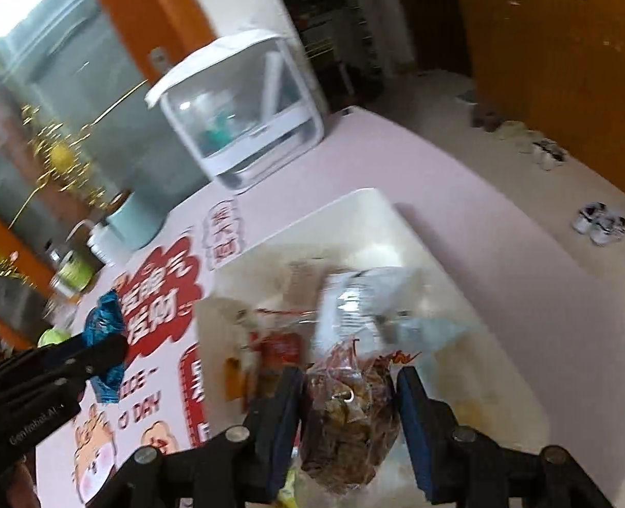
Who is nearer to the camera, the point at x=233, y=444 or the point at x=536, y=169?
The point at x=233, y=444.

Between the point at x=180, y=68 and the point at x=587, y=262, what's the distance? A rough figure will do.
56 inches.

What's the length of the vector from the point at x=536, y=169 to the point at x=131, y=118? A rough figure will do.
68 inches.

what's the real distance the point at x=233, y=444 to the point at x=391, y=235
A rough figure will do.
13 inches.

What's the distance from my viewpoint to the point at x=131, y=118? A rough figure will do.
25 inches.

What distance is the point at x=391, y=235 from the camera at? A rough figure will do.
14 inches.

